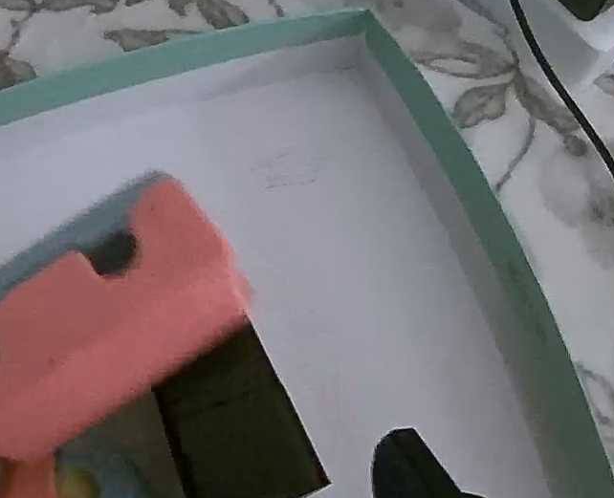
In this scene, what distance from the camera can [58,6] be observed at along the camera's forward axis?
22.3cm

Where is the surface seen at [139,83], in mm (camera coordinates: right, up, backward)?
(-55, 56, -187)

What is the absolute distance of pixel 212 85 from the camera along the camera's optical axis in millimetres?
201

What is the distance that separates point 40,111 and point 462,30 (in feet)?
0.593

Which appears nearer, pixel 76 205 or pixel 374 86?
pixel 76 205

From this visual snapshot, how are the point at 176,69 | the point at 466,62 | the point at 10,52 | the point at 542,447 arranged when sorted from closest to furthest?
the point at 542,447 < the point at 176,69 < the point at 10,52 < the point at 466,62

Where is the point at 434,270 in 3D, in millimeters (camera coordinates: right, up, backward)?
(42, -7, -190)

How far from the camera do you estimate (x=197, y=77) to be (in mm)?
196

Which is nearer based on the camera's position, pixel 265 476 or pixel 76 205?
pixel 265 476

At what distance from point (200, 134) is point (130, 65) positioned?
0.112 ft

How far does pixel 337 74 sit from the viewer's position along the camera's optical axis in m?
0.216

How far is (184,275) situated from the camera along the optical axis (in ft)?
0.357

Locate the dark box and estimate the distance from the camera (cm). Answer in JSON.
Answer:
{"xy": [238, 439], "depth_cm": 12.1}

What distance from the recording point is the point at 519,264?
0.551 ft

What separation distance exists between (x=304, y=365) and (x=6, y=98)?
0.413ft

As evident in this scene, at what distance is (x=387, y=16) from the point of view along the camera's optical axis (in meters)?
0.242

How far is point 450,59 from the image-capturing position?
0.236 metres

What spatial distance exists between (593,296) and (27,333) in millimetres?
186
